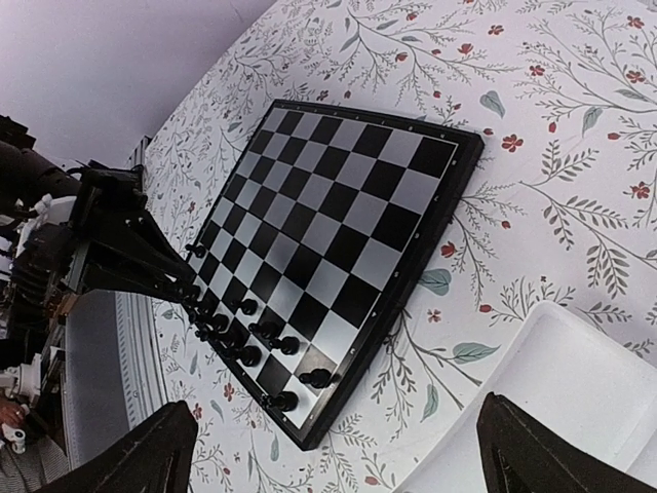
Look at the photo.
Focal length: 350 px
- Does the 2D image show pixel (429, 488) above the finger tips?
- no
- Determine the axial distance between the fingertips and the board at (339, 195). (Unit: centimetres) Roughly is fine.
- around 23 cm
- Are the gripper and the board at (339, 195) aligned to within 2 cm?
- yes
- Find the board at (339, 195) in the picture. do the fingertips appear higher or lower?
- lower
